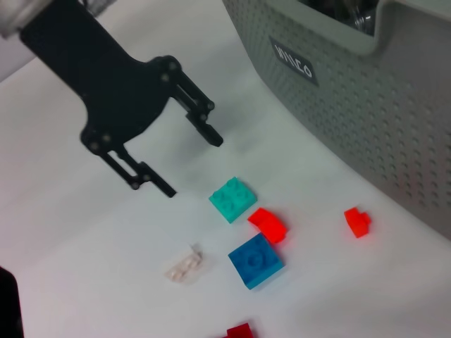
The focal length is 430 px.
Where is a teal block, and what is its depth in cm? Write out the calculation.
Pixel: (232, 199)
Endpoints: (219, 210), (247, 186)
Size in pixels = √((247 - 219)² + (210 - 186)²) = 37 px
Physical size ≈ 3.2 cm
Distance from the camera = focal length × physical size / size in pixels = 430 × 3.2 / 37 = 37.2 cm
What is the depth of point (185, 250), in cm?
36.9
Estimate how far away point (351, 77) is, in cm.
23.3
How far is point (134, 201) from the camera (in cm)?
43.0
